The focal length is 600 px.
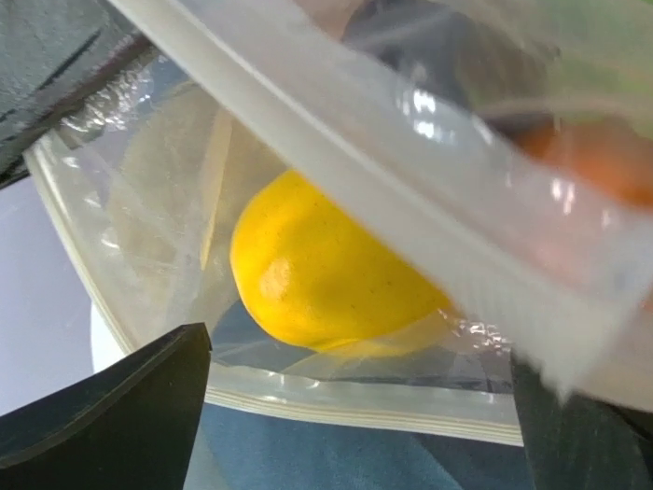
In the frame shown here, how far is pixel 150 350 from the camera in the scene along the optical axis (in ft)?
0.409

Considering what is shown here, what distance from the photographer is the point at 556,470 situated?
4.36 inches

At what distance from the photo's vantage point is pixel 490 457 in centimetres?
19.9

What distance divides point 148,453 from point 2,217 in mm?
618

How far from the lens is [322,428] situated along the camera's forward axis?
0.229 meters

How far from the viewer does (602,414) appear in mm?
89

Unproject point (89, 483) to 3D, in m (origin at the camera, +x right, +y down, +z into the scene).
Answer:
(-0.035, 0.035, 0.088)

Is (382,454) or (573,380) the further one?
(382,454)

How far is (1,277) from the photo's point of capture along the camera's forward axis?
0.670m

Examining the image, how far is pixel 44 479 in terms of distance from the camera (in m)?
0.076

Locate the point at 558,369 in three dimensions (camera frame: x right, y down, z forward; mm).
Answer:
(44, 24, 111)

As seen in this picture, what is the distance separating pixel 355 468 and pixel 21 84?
16.8 cm

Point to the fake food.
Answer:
(329,275)

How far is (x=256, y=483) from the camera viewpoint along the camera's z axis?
0.786 feet

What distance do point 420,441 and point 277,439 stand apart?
0.062 meters

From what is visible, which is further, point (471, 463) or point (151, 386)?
point (471, 463)

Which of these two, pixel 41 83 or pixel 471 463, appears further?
pixel 471 463

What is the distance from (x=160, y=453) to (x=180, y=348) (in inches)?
0.89
